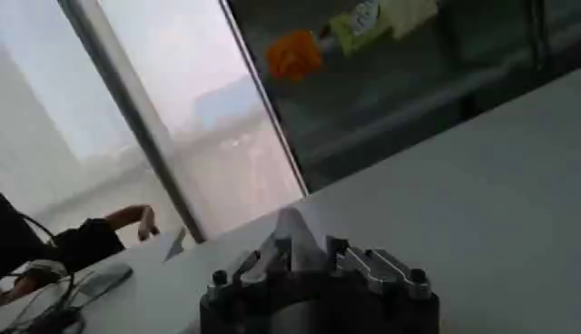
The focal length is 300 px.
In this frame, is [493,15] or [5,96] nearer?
[493,15]

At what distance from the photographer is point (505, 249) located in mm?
284

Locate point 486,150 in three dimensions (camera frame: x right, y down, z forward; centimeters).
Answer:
(31.2, -3.3, 47.7)

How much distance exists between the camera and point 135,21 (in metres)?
1.496

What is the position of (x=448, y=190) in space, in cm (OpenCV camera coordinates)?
(22.0, 2.7, 41.9)

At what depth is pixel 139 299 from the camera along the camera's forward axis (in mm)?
508

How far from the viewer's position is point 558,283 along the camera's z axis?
0.233 metres

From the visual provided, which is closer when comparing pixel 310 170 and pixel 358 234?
pixel 358 234

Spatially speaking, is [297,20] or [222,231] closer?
[297,20]

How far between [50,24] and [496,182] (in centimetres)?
195.8

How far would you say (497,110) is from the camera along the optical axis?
1.994 ft

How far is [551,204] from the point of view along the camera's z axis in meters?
0.312

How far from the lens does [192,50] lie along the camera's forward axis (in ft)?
5.059

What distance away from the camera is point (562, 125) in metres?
0.449

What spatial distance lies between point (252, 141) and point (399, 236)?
1.376m

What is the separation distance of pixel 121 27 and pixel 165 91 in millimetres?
365

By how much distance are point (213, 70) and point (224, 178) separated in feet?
1.949

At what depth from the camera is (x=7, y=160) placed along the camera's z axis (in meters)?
1.597

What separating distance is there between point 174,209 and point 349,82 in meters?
1.209

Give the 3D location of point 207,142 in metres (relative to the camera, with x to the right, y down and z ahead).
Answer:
(-0.469, -0.155, 1.673)

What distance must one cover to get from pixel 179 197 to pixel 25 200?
2.744 feet

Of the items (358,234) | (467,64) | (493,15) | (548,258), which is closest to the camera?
(548,258)

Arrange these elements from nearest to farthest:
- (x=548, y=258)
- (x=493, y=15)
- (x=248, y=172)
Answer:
(x=548, y=258), (x=493, y=15), (x=248, y=172)
